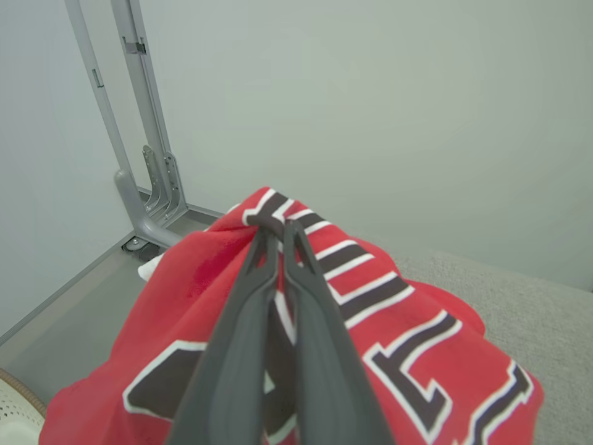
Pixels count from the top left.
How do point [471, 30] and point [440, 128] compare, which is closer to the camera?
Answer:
Point [471, 30].
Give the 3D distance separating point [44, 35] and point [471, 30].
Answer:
66.5 centimetres.
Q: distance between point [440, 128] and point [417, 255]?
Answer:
29.1 centimetres.
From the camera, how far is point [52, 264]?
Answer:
56.8 centimetres.
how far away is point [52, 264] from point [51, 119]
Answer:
28.7 centimetres.
